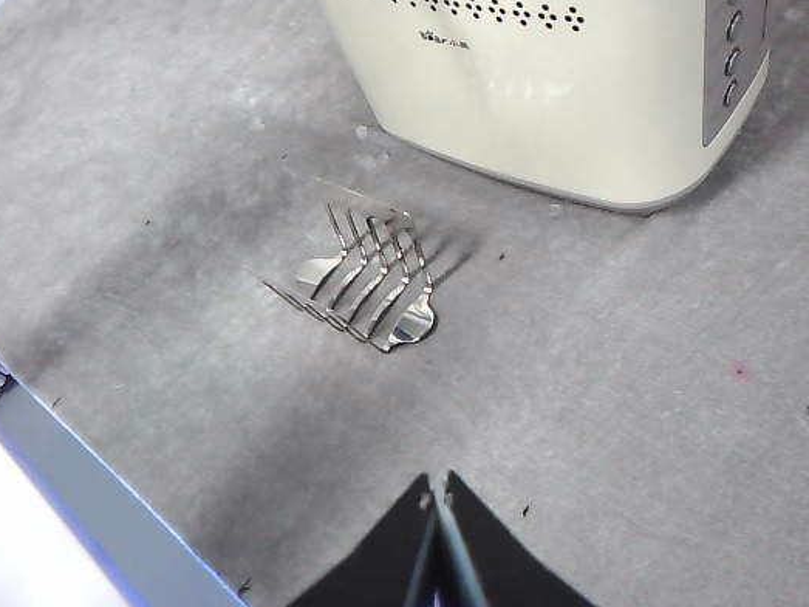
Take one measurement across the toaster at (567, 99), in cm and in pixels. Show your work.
Real span ≈ 23.6 cm
Endpoints: (368, 99), (755, 99)
Span in the image = 755 − 368 = 387 px
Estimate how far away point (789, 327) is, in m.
0.36
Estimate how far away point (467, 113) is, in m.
0.41
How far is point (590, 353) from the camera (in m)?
0.39
